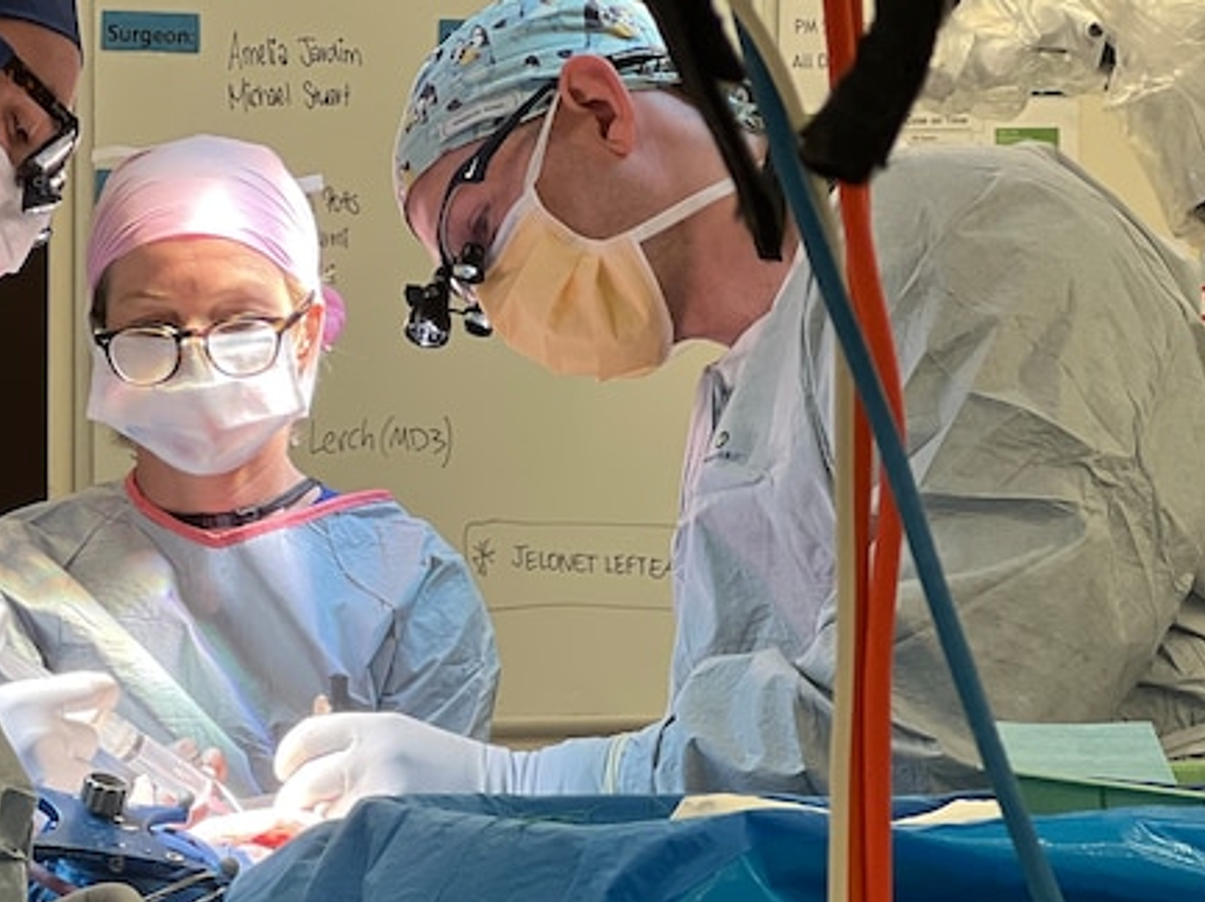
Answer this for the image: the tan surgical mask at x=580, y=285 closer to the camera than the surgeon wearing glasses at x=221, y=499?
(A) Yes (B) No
(A)
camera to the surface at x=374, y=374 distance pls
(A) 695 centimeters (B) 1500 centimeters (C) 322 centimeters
(C)
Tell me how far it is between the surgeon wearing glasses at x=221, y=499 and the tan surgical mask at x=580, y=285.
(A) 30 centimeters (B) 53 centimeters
(B)
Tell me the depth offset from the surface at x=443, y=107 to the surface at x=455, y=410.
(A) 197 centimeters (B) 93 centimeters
(B)
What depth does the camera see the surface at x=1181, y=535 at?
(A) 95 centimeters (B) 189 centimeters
(B)
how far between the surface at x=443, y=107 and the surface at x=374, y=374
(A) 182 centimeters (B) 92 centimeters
(B)
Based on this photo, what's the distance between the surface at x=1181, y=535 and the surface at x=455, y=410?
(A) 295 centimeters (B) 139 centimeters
(B)
